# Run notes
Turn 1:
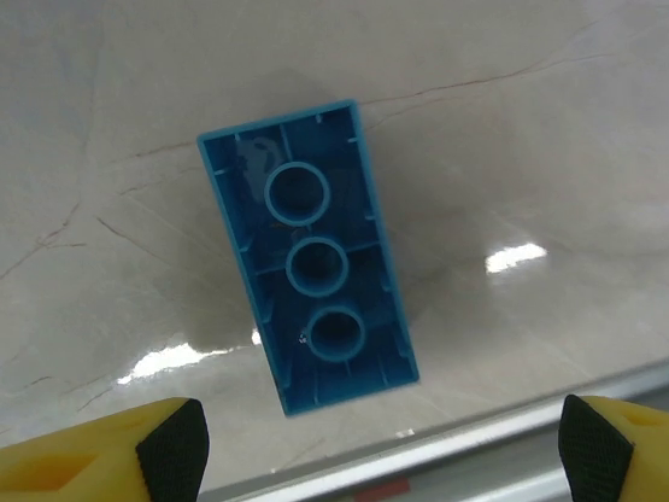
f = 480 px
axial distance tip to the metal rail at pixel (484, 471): 1.3 inches.
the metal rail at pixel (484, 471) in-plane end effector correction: 1.3 inches to the right; 2.2 inches down.
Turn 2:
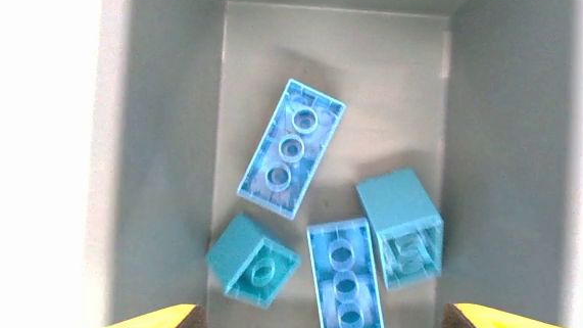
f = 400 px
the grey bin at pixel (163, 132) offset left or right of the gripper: 2.4 inches to the left.
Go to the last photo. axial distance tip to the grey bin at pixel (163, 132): 3.0 inches.
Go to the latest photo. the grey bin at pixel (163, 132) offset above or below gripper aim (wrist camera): 0.8 inches up.
